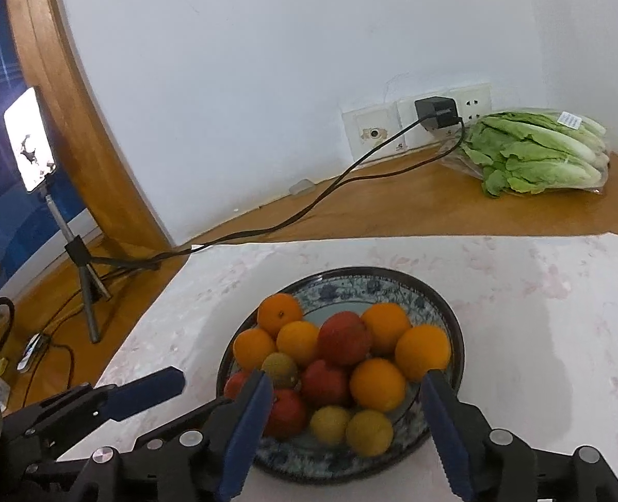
the blue-patterned plate at (374, 286) distance from lens (centimetres) ... 25.1
the bagged lettuce at (536, 153) vs the charger at (436, 110) farther ... charger
distance the spot at (198, 183) to the tripod at (84, 275) (centimetres) ... 23.1
d(the wooden table at (399, 206), the blue-patterned plate at (374, 286)) (centimetres) ... 15.9
